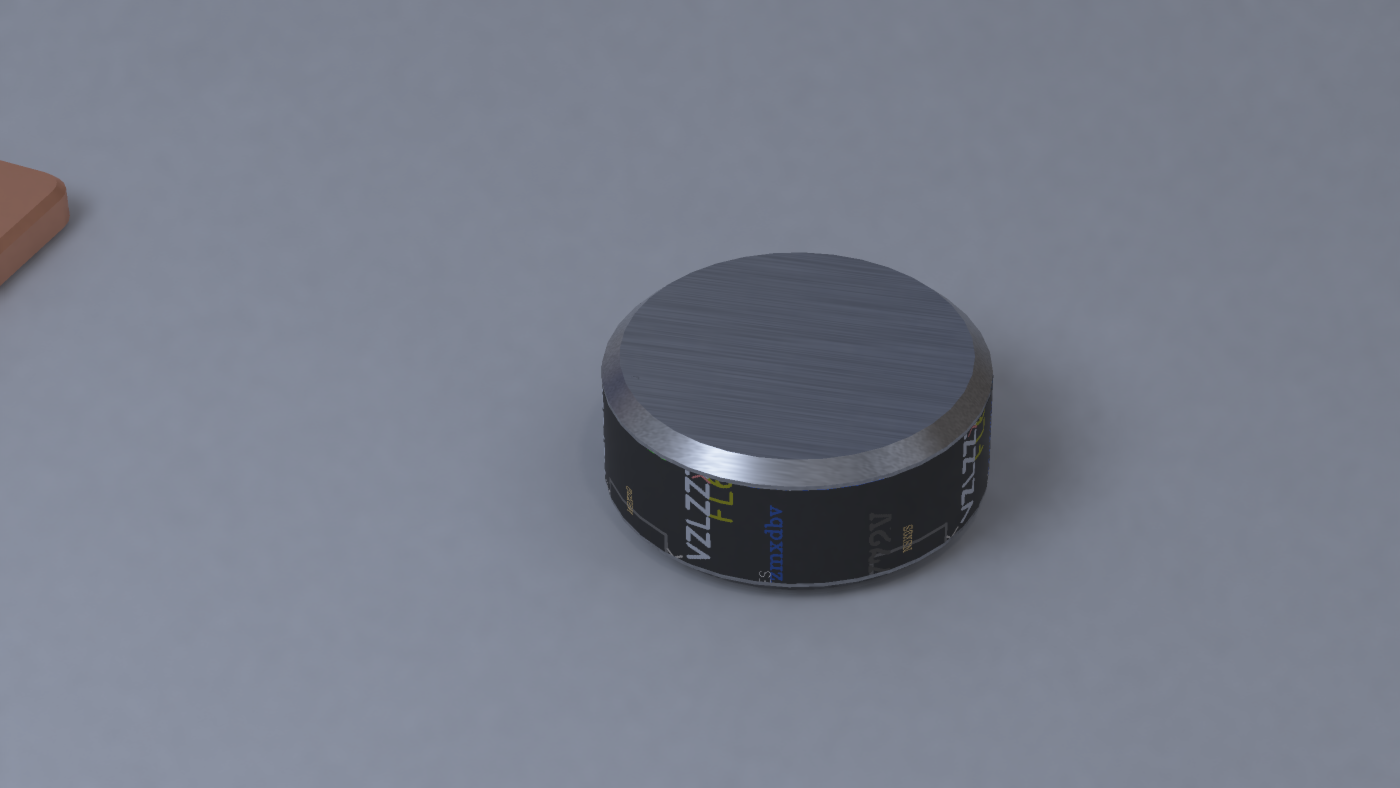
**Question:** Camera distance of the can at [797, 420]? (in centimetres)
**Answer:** About 79.9 centimetres from the camera.

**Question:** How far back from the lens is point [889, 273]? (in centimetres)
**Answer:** About 84.3 centimetres from the camera.

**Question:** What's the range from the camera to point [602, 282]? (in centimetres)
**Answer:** Approximately 90.3 centimetres.

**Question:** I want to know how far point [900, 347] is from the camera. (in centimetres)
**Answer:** The camera is 82.0 centimetres from point [900, 347].

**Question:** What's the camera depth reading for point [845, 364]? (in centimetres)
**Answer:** The depth is 81.6 centimetres.

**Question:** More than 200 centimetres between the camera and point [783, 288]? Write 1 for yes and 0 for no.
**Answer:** 0

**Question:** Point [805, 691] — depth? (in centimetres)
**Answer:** Its depth is about 78.2 centimetres.

